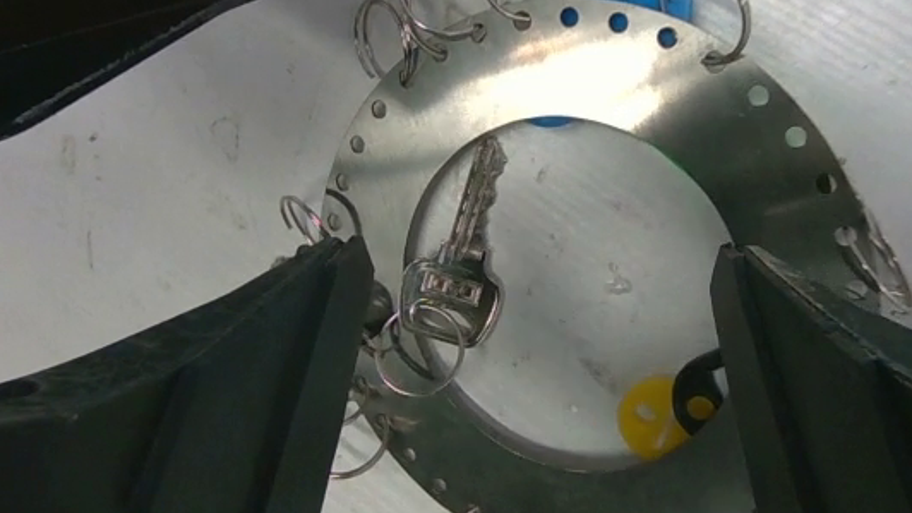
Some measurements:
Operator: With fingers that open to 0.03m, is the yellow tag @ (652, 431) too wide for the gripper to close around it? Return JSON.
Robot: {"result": false}
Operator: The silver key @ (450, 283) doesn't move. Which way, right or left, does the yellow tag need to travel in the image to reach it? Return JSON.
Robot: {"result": "left"}
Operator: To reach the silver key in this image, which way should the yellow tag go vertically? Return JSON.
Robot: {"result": "up"}
